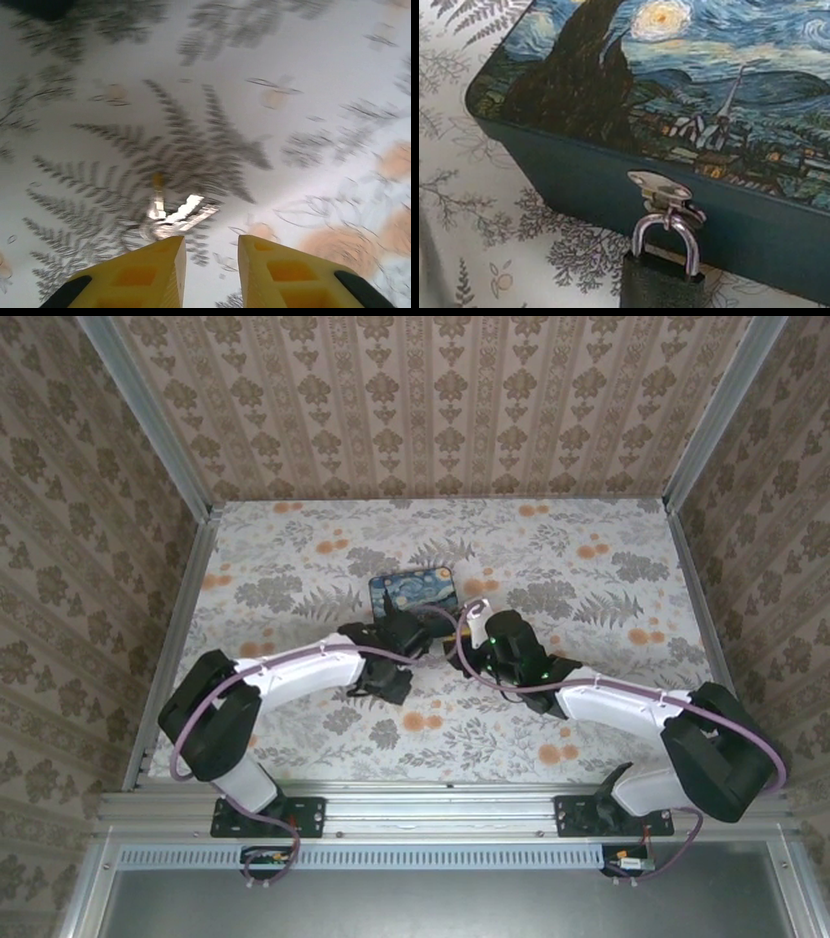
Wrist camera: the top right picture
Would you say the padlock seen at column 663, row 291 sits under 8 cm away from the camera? Nope
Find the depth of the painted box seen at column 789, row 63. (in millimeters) That's 185 mm.
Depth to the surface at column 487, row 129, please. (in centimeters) About 21.6 cm.
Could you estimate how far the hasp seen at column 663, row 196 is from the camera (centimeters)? I'd estimate 18.9 cm.
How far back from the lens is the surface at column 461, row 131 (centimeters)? I'd say 31.9 cm.
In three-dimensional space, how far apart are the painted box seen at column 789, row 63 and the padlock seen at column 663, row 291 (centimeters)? The distance is about 8.9 cm.
